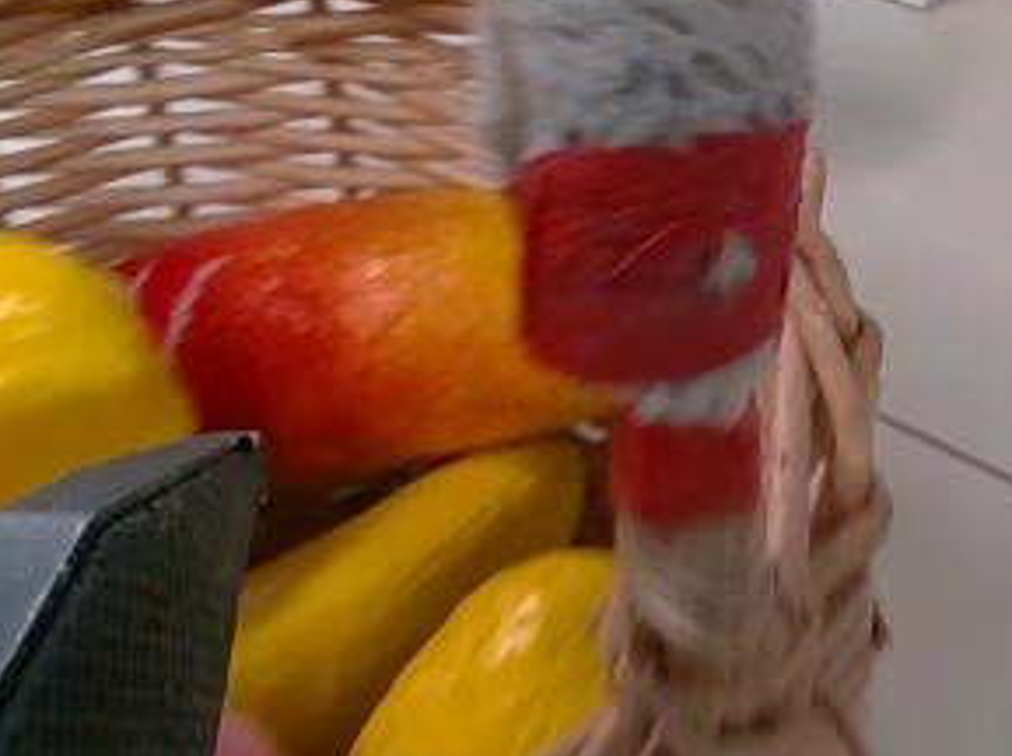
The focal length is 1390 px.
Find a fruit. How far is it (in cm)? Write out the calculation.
Pixel: (337, 330)
Endpoints: (333, 209), (395, 468)
Span in pixels = sqrt((395 - 333)**2 + (468 - 209)**2) = 266 px
Actual span ~ 4.6 cm
Depth = focal length * actual span / span in pixels = 1390 * 4.6 / 266 = 24.0 cm
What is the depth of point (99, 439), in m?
0.19
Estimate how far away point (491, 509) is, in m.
0.22
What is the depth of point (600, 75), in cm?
8.6
